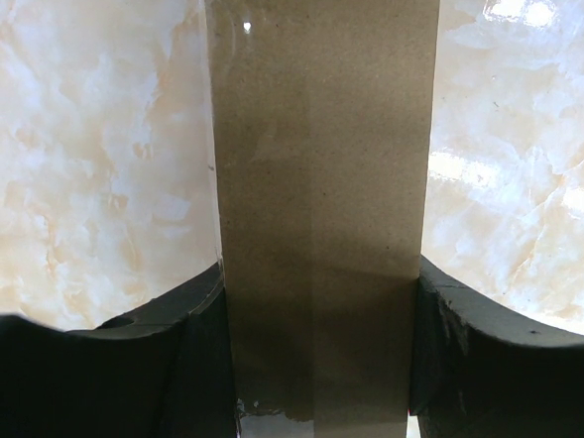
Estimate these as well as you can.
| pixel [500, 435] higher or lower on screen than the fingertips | Lower. |
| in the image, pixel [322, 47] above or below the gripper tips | Above. |
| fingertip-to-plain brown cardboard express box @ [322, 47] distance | 3.3 inches. |
